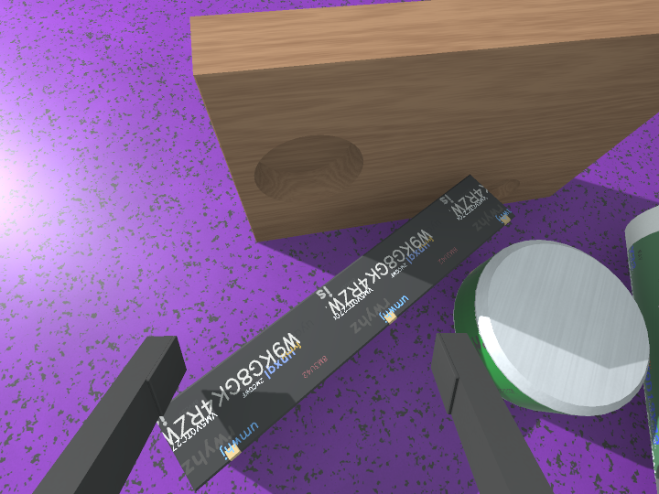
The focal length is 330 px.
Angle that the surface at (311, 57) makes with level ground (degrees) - 0 degrees
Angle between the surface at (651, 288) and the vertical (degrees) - 5 degrees
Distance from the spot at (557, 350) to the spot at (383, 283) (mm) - 86 mm
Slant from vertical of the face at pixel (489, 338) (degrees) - 44 degrees
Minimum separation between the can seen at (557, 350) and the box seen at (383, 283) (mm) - 8 mm
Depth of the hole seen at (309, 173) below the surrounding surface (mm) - 19 mm
